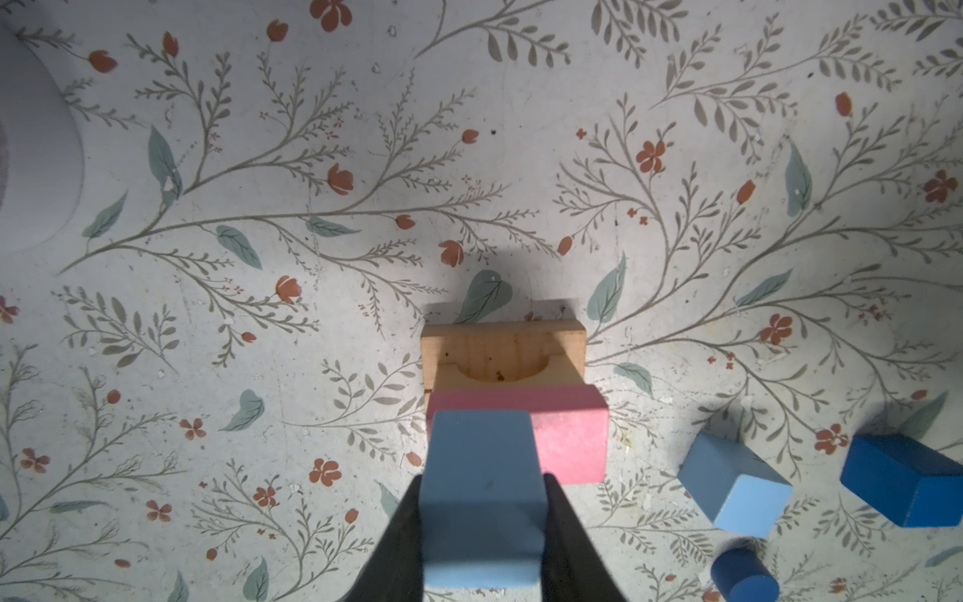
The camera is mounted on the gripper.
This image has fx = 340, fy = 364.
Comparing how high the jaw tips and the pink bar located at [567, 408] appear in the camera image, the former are lower.
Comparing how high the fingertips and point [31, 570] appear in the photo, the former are higher.
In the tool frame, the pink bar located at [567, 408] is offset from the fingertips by 1.1 in right, 0.3 in up and 0.9 in forward.
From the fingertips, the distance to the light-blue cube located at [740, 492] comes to 5.5 in.
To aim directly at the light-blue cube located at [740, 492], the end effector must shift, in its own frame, down.
